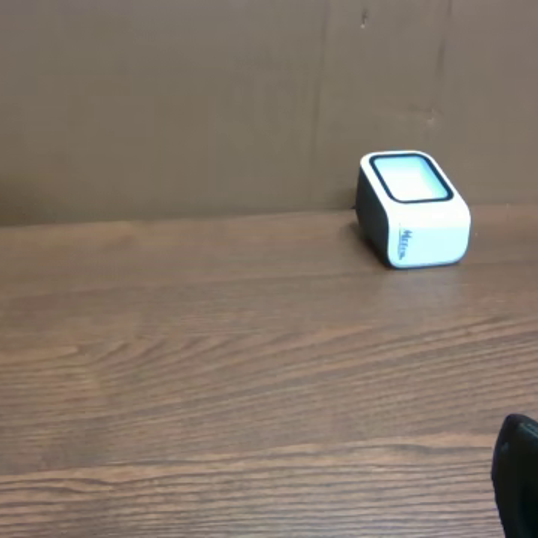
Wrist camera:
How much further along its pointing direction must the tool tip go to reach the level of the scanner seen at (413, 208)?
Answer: 15.6 inches.
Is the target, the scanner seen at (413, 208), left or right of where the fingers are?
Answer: Right.
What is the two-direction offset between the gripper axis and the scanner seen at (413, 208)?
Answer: Right by 7.2 inches, down by 3.4 inches.
